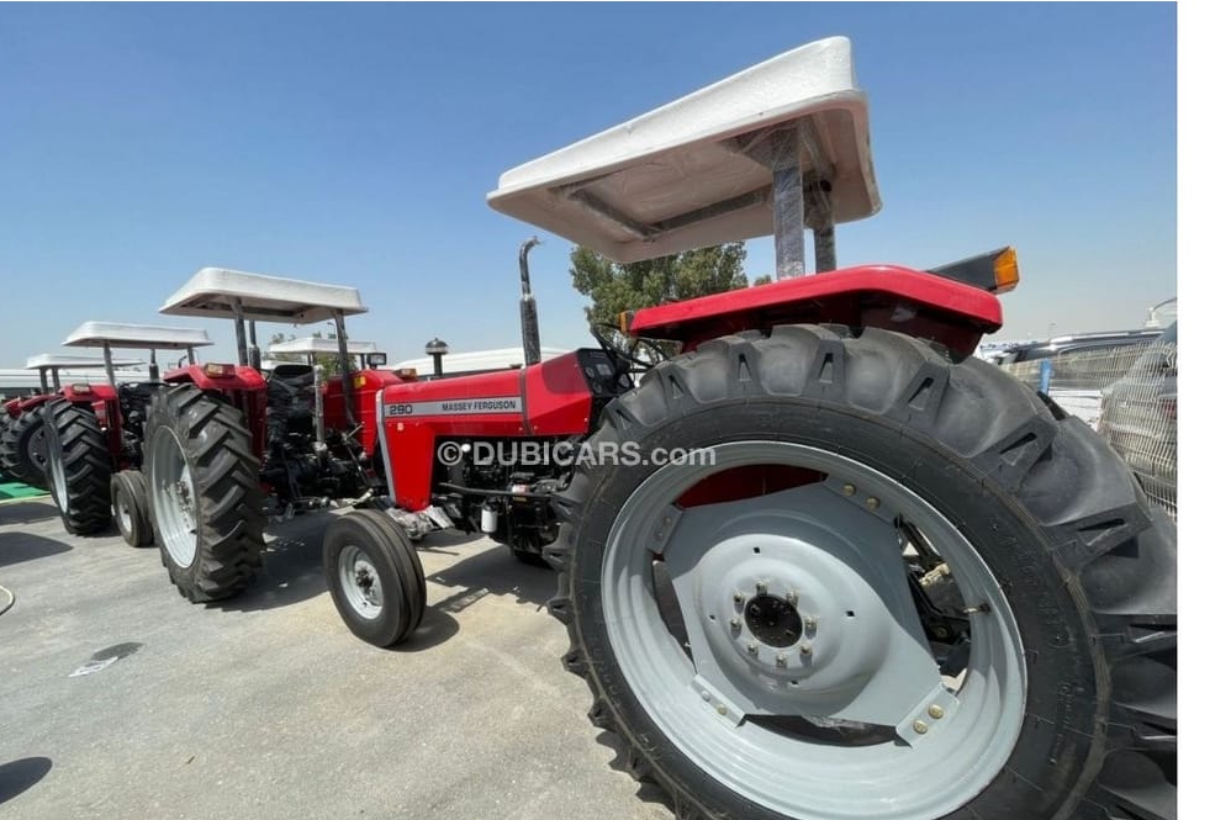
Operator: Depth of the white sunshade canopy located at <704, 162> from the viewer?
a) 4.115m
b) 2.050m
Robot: b) 2.050m
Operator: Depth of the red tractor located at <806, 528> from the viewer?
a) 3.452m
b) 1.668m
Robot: b) 1.668m
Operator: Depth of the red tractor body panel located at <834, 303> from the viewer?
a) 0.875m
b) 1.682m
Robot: b) 1.682m
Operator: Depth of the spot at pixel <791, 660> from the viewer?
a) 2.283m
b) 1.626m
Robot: b) 1.626m
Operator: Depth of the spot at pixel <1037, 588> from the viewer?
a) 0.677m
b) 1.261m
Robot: b) 1.261m
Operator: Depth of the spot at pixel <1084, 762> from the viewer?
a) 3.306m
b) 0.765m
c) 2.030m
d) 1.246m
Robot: d) 1.246m
